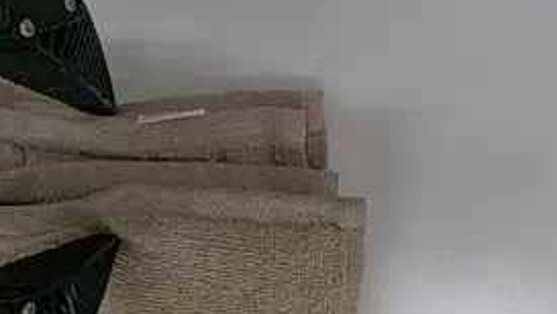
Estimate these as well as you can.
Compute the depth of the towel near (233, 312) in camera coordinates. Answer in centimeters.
Looks like 19.6 cm.
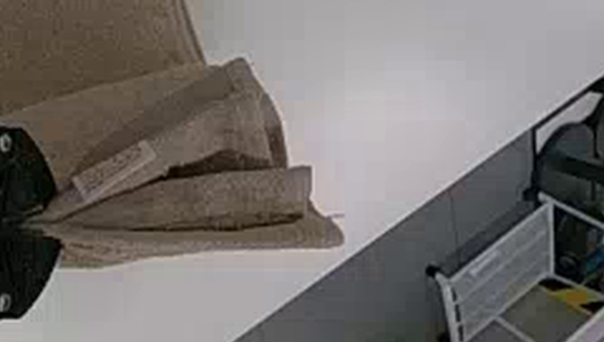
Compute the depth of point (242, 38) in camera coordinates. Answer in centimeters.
Looks like 38.6 cm.
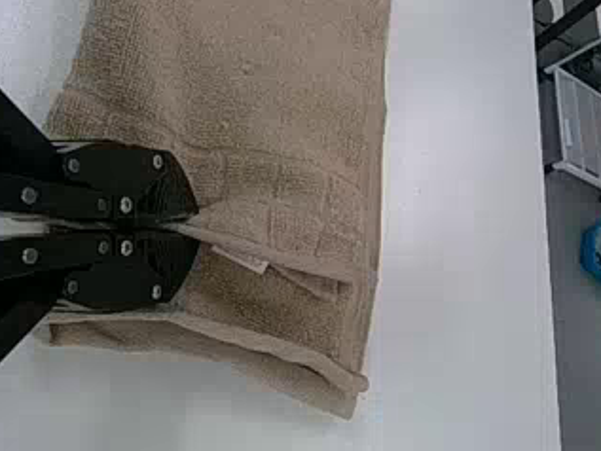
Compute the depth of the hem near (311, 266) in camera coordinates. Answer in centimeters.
Looks like 20.1 cm.
